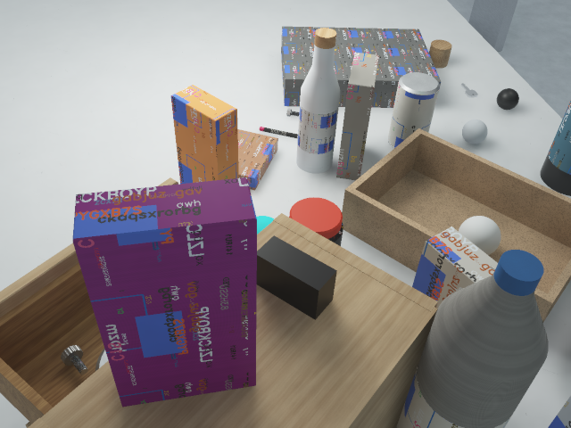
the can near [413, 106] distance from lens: 95 cm
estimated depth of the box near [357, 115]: 88 cm
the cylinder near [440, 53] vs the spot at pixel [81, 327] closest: The spot at pixel [81, 327]
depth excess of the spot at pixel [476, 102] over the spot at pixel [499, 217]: 24 cm
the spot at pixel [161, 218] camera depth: 33 cm
